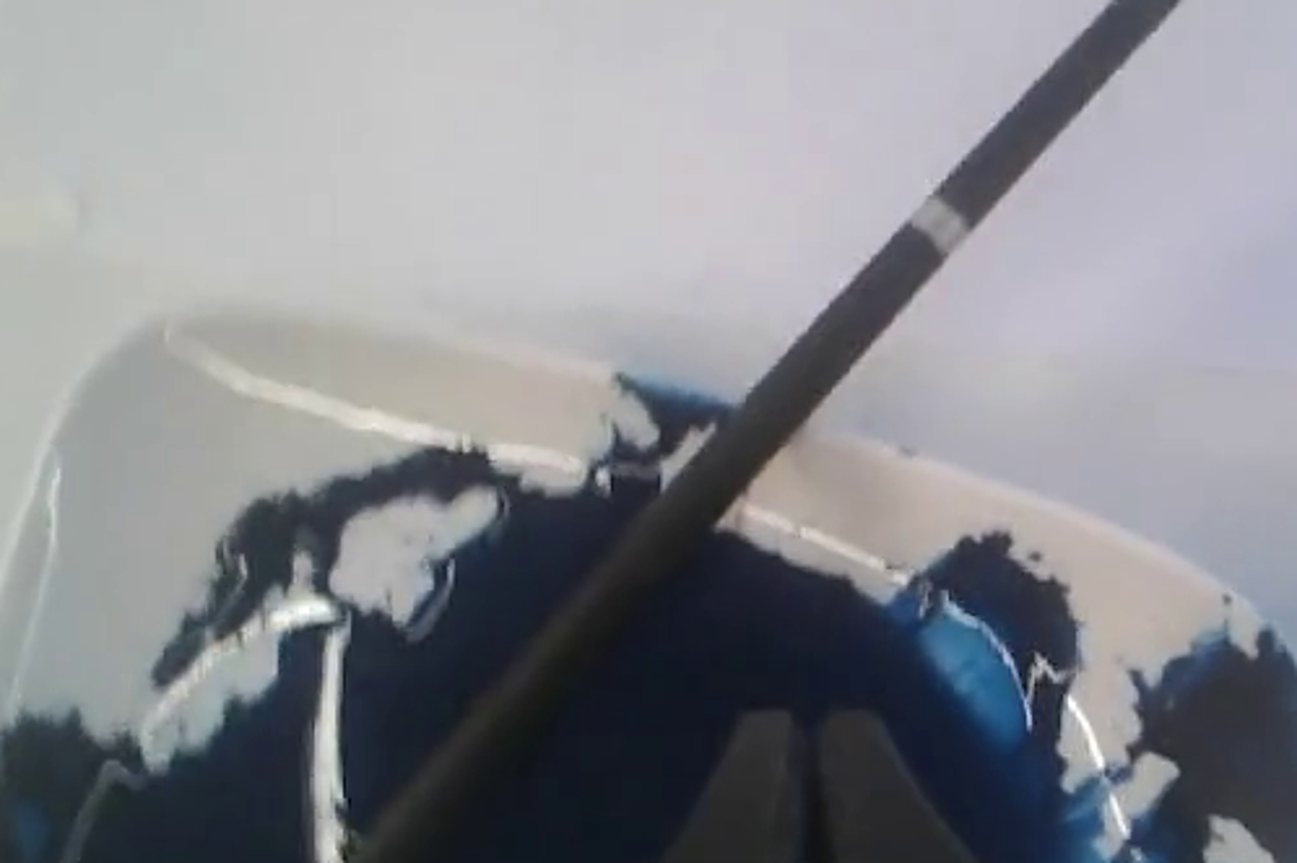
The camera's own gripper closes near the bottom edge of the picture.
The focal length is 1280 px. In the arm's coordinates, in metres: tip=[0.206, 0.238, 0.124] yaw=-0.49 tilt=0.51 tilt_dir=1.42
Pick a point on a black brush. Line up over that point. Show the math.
Black brush: at (713, 461)
Where the gripper would land: (897, 730)
Offset right in the picture ≈ -0.032 m
Offset up in the picture ≈ 0.047 m
Picture right, in the arm's axes = (cos(yaw), sin(yaw)) = (cos(-0.49), sin(-0.49)) = (0.882, -0.471)
Picture up, in the arm's axes = (-sin(yaw), cos(yaw)) = (0.471, 0.882)
Move = offset right × picture right + offset up × picture up = -0.032 × (0.882, -0.471) + 0.047 × (0.471, 0.882) = (-0.006, 0.057) m
Target = tip + move = (0.206, 0.238) + (-0.006, 0.057) = (0.200, 0.295) m
Length of the move = √((-0.006)² + 0.057²) = 0.057 m
Lined up to begin with (within 0.02 m)? 0.057 ≥ 0.02, so no
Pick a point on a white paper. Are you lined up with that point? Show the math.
White paper: at (609, 115)
Where the gripper would land: (897, 730)
Offset right in the picture ≈ -0.060 m
Offset up in the picture ≈ 0.121 m
Picture right, in the arm's axes = (cos(yaw), sin(yaw)) = (cos(-0.49), sin(-0.49)) = (0.882, -0.471)
Picture up, in the arm's axes = (-sin(yaw), cos(yaw)) = (0.471, 0.882)
Move = offset right × picture right + offset up × picture up = -0.060 × (0.882, -0.471) + 0.121 × (0.471, 0.882) = (0.004, 0.135) m
Target = tip + move = (0.206, 0.238) + (0.004, 0.135) = (0.210, 0.373) m
Length of the move = √(0.004² + 0.135²) = 0.135 m
Lined up (within 0.02 m)? 0.135 ≥ 0.02, so no
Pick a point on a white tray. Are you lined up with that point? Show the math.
White tray: at (113, 425)
Where the gripper would land: (897, 730)
Offset right in the picture ≈ -0.157 m
Offset up in the picture ≈ 0.057 m
Picture right, in the arm's axes = (cos(yaw), sin(yaw)) = (cos(-0.49), sin(-0.49)) = (0.882, -0.471)
Picture up, in the arm's axes = (-sin(yaw), cos(yaw)) = (0.471, 0.882)
Move = offset right × picture right + offset up × picture up = -0.157 × (0.882, -0.471) + 0.057 × (0.471, 0.882) = (-0.112, 0.124) m
Target = tip + move = (0.206, 0.238) + (-0.112, 0.124) = (0.094, 0.362) m
Length of the move = √((-0.112)² + 0.124²) = 0.167 m
Lined up (within 0.02 m)? 0.167 ≥ 0.02, so no
